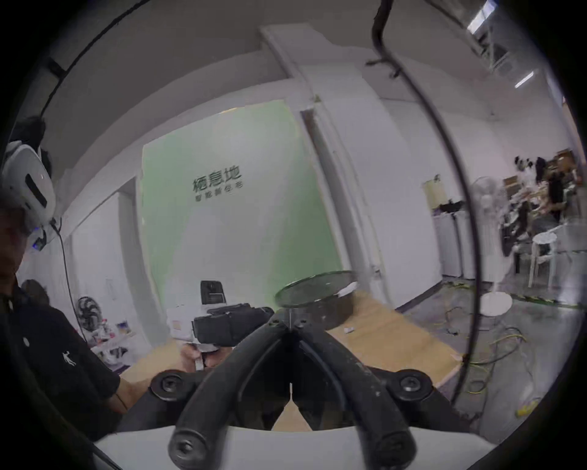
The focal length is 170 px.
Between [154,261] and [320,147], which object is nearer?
[154,261]

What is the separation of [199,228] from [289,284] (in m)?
0.602

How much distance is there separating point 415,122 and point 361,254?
9.996 ft

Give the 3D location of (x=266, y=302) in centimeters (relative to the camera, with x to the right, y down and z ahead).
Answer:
(-15.4, 37.4, 91.1)

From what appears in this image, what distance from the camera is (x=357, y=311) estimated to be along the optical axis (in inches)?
25.97

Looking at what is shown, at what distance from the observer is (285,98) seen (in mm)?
1577

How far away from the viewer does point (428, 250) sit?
5.088 ft

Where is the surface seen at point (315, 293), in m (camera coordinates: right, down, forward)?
(0.110, 0.302, 0.860)

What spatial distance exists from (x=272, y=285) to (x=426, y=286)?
1.746m

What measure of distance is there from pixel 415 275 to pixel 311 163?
1557 millimetres

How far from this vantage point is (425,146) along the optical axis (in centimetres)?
230.6

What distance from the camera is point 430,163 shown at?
2.284 m

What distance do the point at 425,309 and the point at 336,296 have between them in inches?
61.83

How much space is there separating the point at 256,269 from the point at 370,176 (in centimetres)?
136.5

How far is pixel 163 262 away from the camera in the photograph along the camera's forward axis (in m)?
0.862

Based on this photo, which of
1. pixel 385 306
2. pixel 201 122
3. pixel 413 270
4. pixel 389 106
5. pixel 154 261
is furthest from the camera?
pixel 389 106

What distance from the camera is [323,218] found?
98.1 cm

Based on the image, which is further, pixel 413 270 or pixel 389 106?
pixel 389 106

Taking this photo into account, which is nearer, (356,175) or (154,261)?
(154,261)

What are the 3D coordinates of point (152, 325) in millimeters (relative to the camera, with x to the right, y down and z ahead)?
(-1713, 1084, 1446)

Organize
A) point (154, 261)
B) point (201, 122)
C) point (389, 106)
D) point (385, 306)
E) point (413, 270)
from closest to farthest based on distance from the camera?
1. point (385, 306)
2. point (154, 261)
3. point (201, 122)
4. point (413, 270)
5. point (389, 106)

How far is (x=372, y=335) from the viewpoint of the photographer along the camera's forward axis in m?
0.463

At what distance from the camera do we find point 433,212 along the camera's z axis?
1.898m
